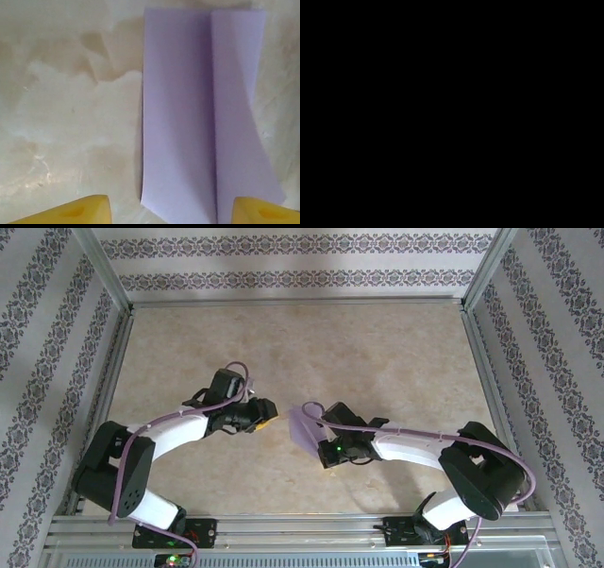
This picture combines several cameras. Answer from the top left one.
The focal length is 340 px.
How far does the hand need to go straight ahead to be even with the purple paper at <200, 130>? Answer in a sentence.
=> For the fingertips to be even with the purple paper at <200, 130>, the arm must advance 10.0 centimetres.
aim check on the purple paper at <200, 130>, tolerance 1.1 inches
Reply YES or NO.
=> NO
